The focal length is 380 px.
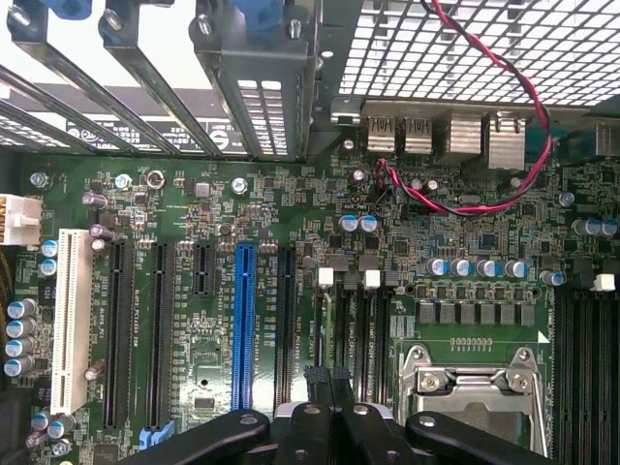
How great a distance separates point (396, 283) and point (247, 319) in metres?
0.073

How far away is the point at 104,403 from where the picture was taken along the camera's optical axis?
181 millimetres

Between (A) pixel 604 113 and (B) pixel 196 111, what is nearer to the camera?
(B) pixel 196 111

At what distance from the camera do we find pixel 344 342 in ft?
0.630

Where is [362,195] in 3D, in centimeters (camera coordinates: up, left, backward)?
(2.1, -2.8, -19.6)

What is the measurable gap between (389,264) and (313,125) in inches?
3.13

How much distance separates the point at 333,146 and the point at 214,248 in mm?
79

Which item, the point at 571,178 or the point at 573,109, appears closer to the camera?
the point at 573,109

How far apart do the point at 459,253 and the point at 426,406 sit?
7.8cm

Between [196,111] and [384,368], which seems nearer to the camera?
[196,111]

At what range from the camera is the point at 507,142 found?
17.0 centimetres

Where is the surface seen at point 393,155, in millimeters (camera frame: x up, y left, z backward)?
(41, -43, -194)

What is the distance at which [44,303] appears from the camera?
187 mm

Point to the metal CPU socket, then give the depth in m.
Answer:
(469, 387), 0.188 m

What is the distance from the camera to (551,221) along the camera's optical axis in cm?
20.0

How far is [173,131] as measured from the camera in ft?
0.500

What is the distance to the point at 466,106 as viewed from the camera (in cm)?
16.4

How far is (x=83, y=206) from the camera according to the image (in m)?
0.191
